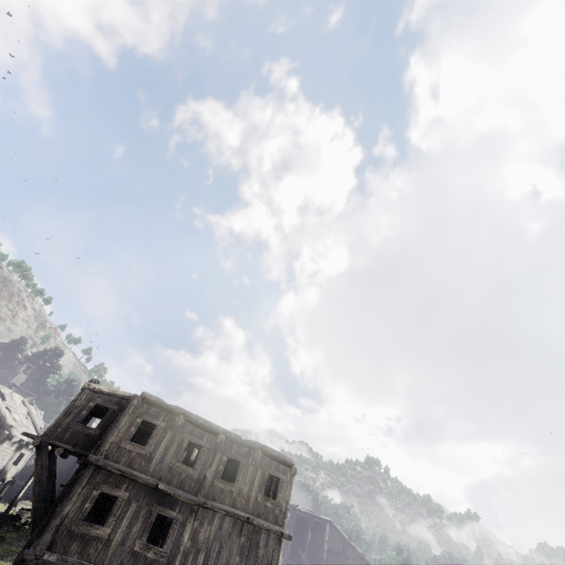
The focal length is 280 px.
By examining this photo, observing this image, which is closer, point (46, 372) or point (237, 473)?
point (237, 473)

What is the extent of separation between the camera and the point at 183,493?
12102 millimetres

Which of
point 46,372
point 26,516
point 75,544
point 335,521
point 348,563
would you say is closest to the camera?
point 75,544

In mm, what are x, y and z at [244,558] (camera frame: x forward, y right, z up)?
(12141, -1650, -11856)

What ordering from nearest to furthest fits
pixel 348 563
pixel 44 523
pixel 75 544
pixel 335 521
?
pixel 75 544, pixel 44 523, pixel 348 563, pixel 335 521

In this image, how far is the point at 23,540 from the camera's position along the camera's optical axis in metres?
23.0

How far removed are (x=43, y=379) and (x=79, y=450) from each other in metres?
88.8

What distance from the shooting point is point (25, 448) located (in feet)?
85.3

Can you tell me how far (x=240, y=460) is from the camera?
45.8ft

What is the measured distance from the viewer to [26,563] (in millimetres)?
9125

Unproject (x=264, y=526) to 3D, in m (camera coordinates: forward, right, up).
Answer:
(13.02, -0.83, -11.25)

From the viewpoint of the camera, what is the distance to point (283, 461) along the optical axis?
49.4 ft

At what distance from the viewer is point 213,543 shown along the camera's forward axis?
11844 millimetres

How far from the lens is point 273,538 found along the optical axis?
1305 centimetres

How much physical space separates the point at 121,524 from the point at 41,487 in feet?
13.2

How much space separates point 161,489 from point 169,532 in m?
1.58

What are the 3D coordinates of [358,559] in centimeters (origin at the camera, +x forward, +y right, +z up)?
(3750, 1014, -3674)

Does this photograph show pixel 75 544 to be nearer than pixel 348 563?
Yes

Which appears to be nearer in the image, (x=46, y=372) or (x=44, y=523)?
(x=44, y=523)

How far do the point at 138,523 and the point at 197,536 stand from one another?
247cm

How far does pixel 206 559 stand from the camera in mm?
11477

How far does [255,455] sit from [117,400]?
763 cm

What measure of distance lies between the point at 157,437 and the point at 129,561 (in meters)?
4.04
